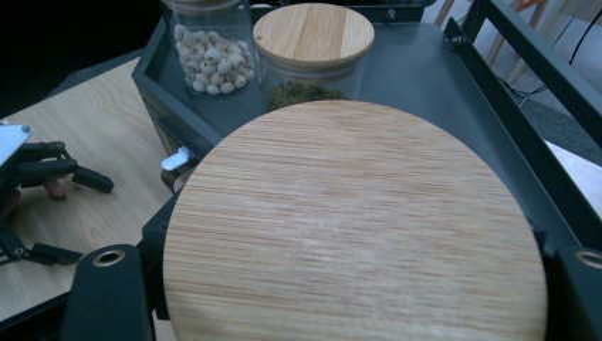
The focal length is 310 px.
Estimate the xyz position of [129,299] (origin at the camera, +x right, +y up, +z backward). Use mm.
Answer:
(-32, -24, -58)

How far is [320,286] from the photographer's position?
0.199 ft

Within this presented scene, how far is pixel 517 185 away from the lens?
0.212 metres

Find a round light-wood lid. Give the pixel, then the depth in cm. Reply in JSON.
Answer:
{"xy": [355, 228], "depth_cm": 6.6}

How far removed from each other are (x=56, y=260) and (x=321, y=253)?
343mm

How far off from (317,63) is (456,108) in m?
0.163

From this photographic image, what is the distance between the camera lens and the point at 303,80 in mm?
165

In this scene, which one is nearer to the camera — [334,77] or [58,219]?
[334,77]

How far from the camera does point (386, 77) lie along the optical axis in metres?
0.286

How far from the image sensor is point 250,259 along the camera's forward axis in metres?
0.064

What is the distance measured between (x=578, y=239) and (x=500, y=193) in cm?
17.2

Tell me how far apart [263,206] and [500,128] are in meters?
0.246

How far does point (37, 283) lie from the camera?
30.8cm

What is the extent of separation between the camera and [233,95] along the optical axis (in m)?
0.269

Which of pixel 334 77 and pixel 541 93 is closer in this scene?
pixel 334 77

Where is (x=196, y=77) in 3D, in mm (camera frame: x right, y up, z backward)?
(-86, 77, -255)

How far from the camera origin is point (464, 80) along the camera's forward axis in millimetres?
284

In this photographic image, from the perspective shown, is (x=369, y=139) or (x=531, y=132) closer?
(x=369, y=139)
